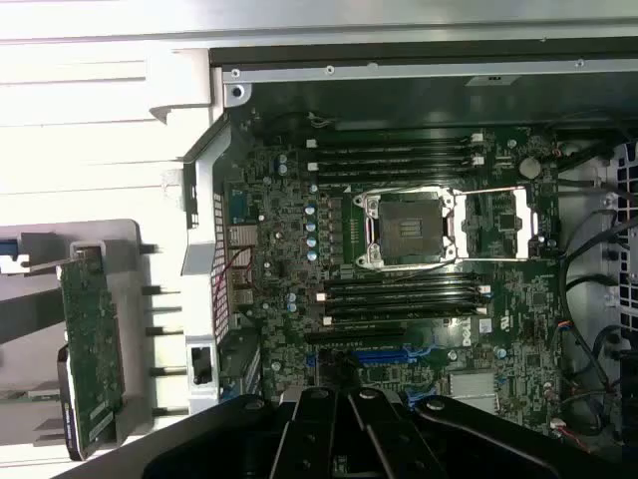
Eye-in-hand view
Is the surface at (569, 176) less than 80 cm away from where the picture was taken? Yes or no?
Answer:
Yes
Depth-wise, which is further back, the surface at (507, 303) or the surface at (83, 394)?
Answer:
The surface at (507, 303)
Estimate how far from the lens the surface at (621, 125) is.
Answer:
Approx. 35.2 cm
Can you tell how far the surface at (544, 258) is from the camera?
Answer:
Approx. 36.6 cm
